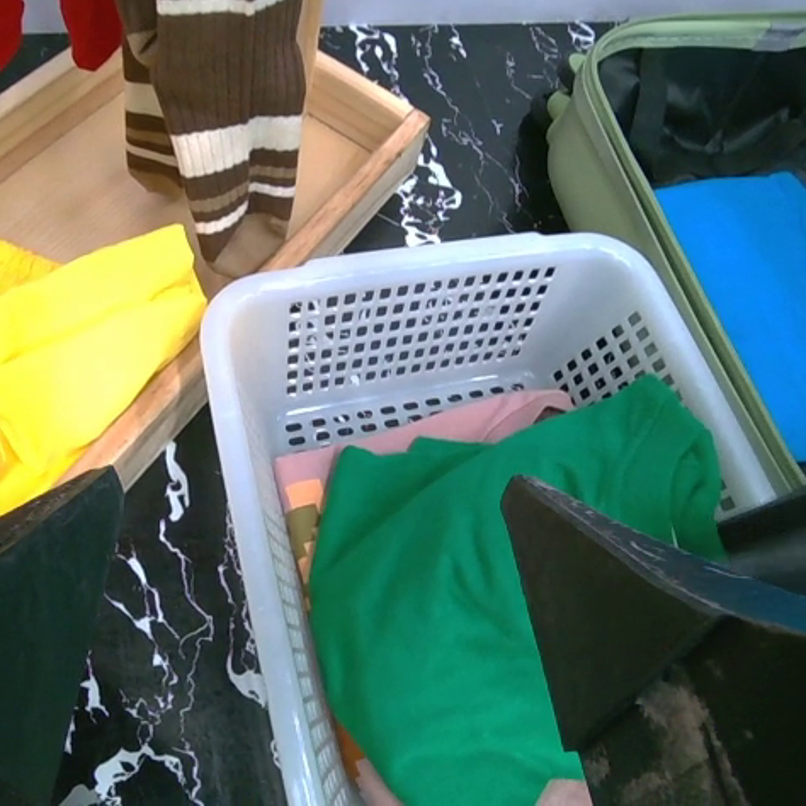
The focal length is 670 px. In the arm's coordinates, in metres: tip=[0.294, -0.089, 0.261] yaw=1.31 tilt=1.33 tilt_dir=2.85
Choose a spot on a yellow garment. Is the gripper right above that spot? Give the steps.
Yellow garment: at (48, 356)
Going straight down, the gripper lands at: (275, 601)
Gap right in the picture ≈ -0.120 m
Gap up in the picture ≈ 0.122 m
Picture right, in the arm's axes = (cos(yaw), sin(yaw)) = (cos(1.31), sin(1.31)) = (0.258, 0.966)
Picture up, in the arm's axes = (-sin(yaw), cos(yaw)) = (-0.966, 0.258)
Move = gap right * picture right + gap up * picture up = -0.120 * (0.258, 0.966) + 0.122 * (-0.966, 0.258) = (-0.149, -0.084) m
Goal = tip + move = (0.294, -0.089) + (-0.149, -0.084) = (0.145, -0.173) m
Length of the move = sqrt((-0.149)^2 + (-0.084)^2) = 0.171 m
Lined up (within 0.02 m)? 0.171 >= 0.02, so no
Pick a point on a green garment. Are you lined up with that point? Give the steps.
Green garment: at (434, 682)
Going straight down, the gripper lands at: (275, 601)
Gap right in the picture ≈ 0.074 m
Gap up in the picture ≈ -0.029 m
Picture right, in the arm's axes = (cos(yaw), sin(yaw)) = (cos(1.31), sin(1.31)) = (0.258, 0.966)
Picture up, in the arm's axes = (-sin(yaw), cos(yaw)) = (-0.966, 0.258)
Move = gap right * picture right + gap up * picture up = 0.074 * (0.258, 0.966) + (-0.029) * (-0.966, 0.258) = (0.047, 0.064) m
Goal = tip + move = (0.294, -0.089) + (0.047, 0.064) = (0.341, -0.025) m
Length of the move = sqrt(0.047^2 + 0.064^2) = 0.079 m
Lined up (within 0.02 m)? 0.079 >= 0.02, so no
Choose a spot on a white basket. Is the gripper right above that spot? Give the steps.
White basket: at (344, 347)
Going straight down, the gripper lands at: (275, 601)
Gap right in the picture ≈ 0.038 m
Gap up in the picture ≈ 0.160 m
Picture right, in the arm's axes = (cos(yaw), sin(yaw)) = (cos(1.31), sin(1.31)) = (0.258, 0.966)
Picture up, in the arm's axes = (-sin(yaw), cos(yaw)) = (-0.966, 0.258)
Move = gap right * picture right + gap up * picture up = 0.038 * (0.258, 0.966) + 0.160 * (-0.966, 0.258) = (-0.145, 0.078) m
Goal = tip + move = (0.294, -0.089) + (-0.145, 0.078) = (0.149, -0.011) m
Length of the move = sqrt((-0.145)^2 + 0.078^2) = 0.165 m
Lined up (within 0.02 m)? 0.165 >= 0.02, so no
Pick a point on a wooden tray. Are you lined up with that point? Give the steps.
Wooden tray: at (29, 169)
Going straight down, the gripper lands at: (275, 601)
Gap right in the picture ≈ -0.185 m
Gap up in the picture ≈ 0.312 m
Picture right, in the arm's axes = (cos(yaw), sin(yaw)) = (cos(1.31), sin(1.31)) = (0.258, 0.966)
Picture up, in the arm's axes = (-sin(yaw), cos(yaw)) = (-0.966, 0.258)
Move = gap right * picture right + gap up * picture up = -0.185 * (0.258, 0.966) + 0.312 * (-0.966, 0.258) = (-0.349, -0.098) m
Goal = tip + move = (0.294, -0.089) + (-0.349, -0.098) = (-0.055, -0.187) m
Length of the move = sqrt((-0.349)^2 + (-0.098)^2) = 0.362 m
Lined up (within 0.02 m)? 0.362 >= 0.02, so no
